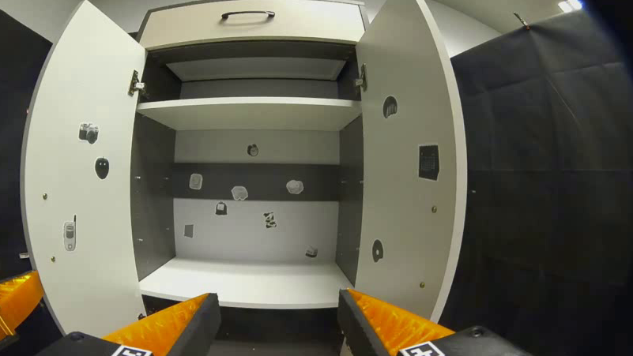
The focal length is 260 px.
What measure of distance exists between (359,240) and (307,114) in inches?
13.31

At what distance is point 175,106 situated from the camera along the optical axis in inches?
17.29

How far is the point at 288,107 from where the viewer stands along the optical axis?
0.507 metres

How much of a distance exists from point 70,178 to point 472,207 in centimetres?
129.7

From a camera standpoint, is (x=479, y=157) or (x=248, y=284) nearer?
(x=248, y=284)

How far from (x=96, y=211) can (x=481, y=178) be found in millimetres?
1266

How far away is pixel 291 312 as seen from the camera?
68.7 cm

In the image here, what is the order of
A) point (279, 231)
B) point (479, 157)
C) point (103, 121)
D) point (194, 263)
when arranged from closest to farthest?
point (103, 121), point (194, 263), point (279, 231), point (479, 157)

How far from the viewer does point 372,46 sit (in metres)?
0.400

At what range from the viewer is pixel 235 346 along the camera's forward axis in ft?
1.555

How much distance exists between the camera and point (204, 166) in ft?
2.315

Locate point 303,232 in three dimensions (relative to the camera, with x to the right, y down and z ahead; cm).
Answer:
(-3.7, 18.6, 74.6)

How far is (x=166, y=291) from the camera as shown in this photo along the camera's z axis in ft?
1.372

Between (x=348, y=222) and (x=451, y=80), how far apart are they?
0.476 metres

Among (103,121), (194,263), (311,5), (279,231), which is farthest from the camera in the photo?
(279,231)

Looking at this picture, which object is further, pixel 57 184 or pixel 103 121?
pixel 103 121

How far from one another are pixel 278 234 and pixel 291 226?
4.5cm

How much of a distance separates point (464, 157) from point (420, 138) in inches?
2.92

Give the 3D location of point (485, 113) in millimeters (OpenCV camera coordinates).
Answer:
(773, -322, 924)

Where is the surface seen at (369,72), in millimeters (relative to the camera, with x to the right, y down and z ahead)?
(106, -222, 432)

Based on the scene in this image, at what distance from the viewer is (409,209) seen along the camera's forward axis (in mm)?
311

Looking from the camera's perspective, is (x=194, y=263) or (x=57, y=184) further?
(x=194, y=263)

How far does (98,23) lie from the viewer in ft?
0.685
